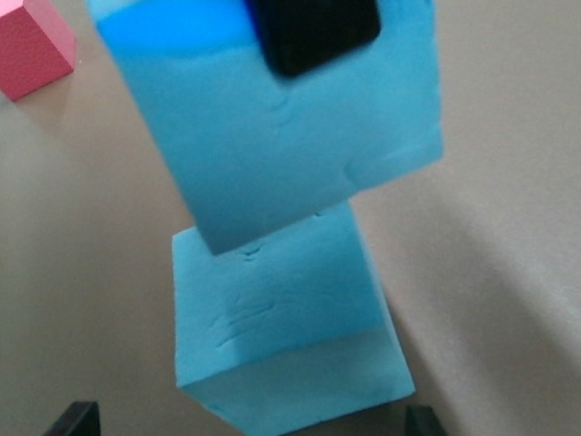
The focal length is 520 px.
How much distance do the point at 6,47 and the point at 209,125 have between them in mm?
377

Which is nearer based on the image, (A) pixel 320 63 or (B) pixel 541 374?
(A) pixel 320 63

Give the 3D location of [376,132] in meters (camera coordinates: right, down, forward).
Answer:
(0.018, -0.018, 0.109)

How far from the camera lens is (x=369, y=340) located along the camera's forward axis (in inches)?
5.87

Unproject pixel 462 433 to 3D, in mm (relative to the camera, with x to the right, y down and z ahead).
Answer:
(58, 73, 173)

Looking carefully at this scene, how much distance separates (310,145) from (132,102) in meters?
0.289

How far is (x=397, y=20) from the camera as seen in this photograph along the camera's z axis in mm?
93

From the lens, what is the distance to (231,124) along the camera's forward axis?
10.0 centimetres

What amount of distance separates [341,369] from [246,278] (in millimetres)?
41

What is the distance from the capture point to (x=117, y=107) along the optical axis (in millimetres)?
366

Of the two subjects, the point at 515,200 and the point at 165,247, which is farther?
the point at 165,247

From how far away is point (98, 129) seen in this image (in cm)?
35.9

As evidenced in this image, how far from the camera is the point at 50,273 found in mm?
288

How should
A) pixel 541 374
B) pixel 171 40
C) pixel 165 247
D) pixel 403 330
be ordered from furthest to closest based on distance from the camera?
pixel 165 247, pixel 403 330, pixel 541 374, pixel 171 40

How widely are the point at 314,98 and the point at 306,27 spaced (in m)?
0.016

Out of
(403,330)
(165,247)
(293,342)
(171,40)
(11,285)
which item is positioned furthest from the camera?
(11,285)

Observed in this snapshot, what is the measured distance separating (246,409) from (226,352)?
1.19 inches

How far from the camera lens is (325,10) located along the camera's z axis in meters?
0.086

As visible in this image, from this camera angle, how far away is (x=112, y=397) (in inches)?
8.94

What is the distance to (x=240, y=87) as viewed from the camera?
0.095 m

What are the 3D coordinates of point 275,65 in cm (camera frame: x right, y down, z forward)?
(-0.3, -2.7, 9.2)

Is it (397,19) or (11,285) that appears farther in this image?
(11,285)

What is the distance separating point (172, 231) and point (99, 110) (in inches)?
5.81
